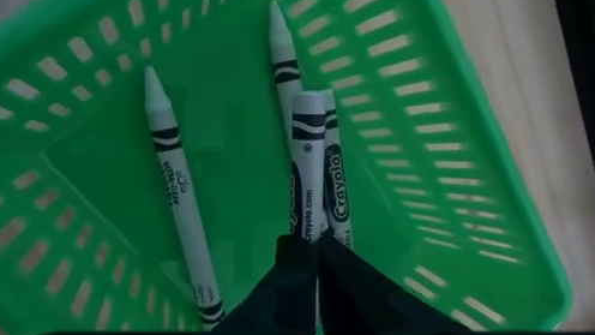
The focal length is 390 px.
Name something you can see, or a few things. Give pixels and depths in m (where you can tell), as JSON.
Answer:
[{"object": "white crayon", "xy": [307, 163]}, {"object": "green basket", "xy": [76, 52], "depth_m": 0.079}]

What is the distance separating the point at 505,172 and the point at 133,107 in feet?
0.362

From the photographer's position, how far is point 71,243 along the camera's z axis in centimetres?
9.7

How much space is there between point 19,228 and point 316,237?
69 millimetres

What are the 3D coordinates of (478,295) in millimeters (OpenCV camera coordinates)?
(66, 47, 144)

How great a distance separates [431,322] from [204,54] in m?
0.101

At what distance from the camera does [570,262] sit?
0.224 metres

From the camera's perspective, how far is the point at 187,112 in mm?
125

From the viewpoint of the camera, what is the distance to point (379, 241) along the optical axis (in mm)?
162

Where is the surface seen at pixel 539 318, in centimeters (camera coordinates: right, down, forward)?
(7.9, 5.0, 12.9)

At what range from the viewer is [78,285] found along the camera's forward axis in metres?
0.088

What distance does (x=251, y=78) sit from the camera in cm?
13.2

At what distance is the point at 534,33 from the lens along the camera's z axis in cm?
18.9

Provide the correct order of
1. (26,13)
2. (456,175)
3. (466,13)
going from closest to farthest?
(26,13) → (456,175) → (466,13)

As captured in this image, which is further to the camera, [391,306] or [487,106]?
[487,106]

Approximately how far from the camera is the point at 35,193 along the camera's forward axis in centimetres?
9.7

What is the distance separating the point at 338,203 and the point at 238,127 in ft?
0.149

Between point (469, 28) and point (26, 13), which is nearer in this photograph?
point (26, 13)
